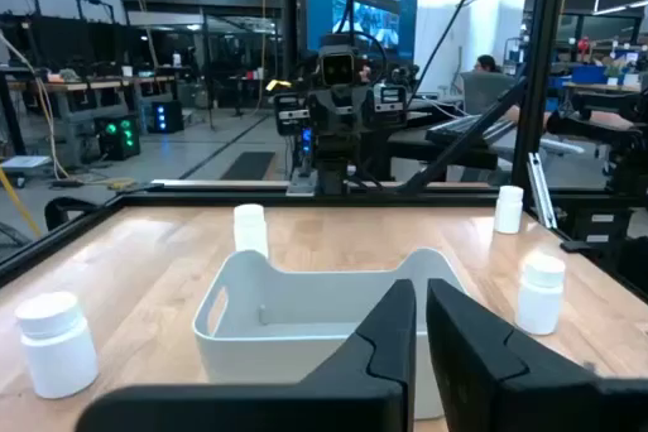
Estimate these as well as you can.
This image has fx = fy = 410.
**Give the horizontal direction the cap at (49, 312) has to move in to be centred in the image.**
right

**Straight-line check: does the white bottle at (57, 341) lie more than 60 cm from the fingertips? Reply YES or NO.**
NO

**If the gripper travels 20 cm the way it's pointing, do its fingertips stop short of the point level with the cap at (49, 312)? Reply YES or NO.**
NO

